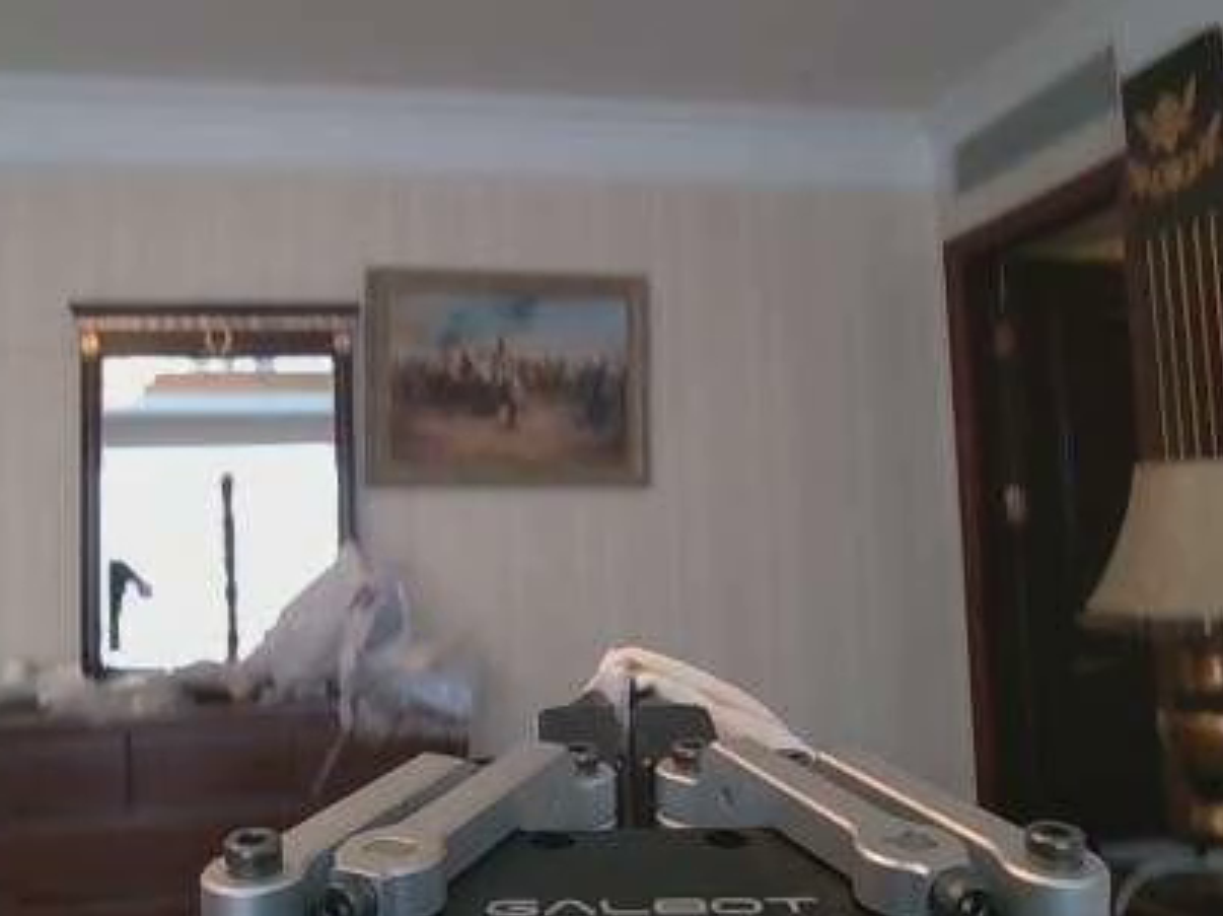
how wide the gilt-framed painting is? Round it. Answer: 3 ft
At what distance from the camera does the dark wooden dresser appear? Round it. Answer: 9 ft
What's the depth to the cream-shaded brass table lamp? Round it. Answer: 7 ft
